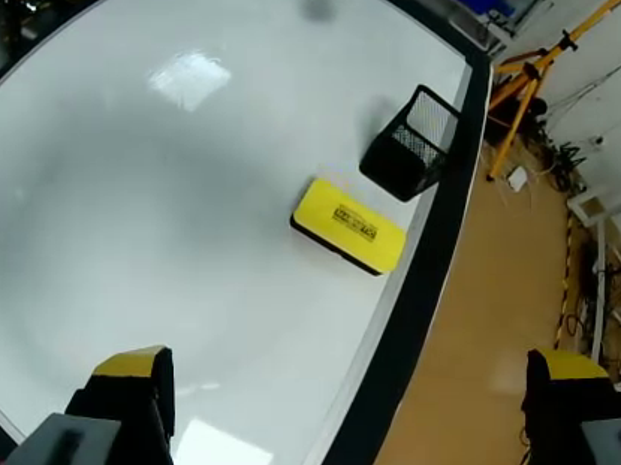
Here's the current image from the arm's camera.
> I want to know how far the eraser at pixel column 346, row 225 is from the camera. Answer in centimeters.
29.3 centimeters
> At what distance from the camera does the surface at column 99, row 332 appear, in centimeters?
22.0 centimeters
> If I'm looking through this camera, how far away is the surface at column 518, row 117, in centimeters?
133.0 centimeters
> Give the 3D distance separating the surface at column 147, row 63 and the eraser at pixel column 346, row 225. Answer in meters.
0.309 meters
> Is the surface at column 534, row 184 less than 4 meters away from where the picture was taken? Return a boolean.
true
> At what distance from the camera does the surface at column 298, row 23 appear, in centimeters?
40.4 centimeters
